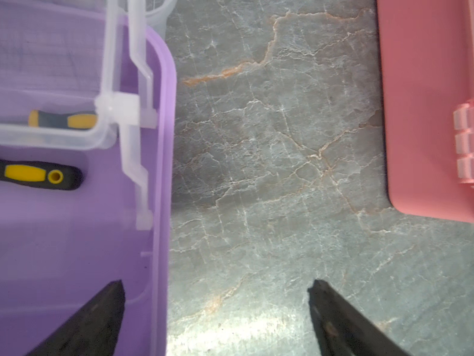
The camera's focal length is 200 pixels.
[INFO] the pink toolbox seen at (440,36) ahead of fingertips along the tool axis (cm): 12.9
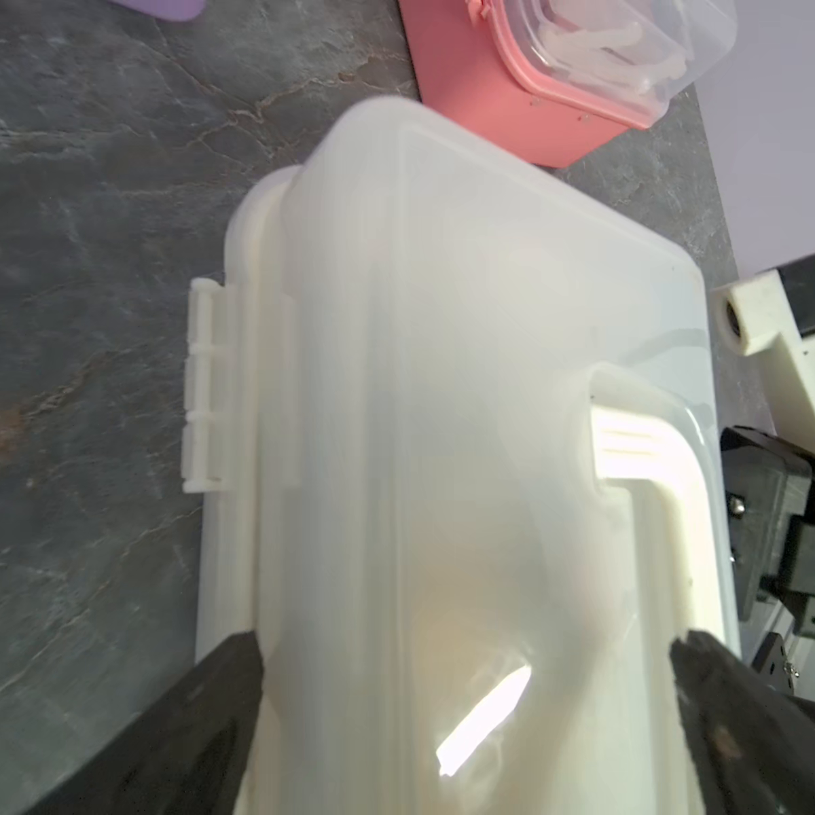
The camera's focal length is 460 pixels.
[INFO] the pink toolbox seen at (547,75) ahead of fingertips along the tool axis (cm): 20.1
